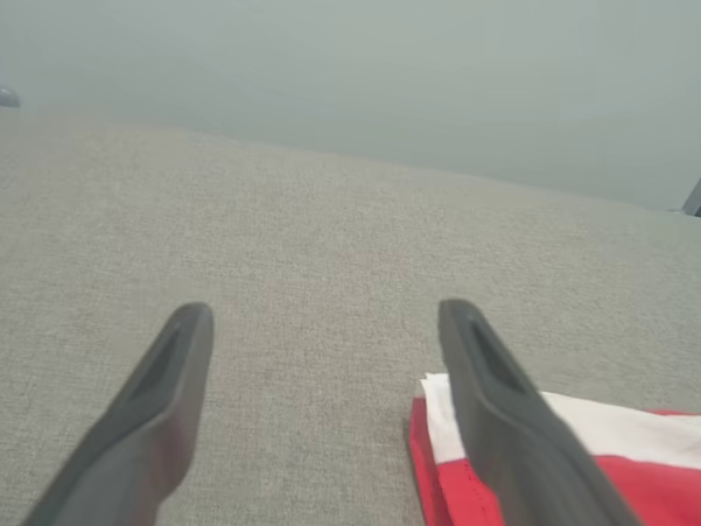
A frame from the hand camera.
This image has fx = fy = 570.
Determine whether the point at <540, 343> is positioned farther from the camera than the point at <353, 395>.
yep

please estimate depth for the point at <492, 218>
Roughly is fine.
42 cm

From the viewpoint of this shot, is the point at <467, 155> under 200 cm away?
yep

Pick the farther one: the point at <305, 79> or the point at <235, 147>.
the point at <305, 79>

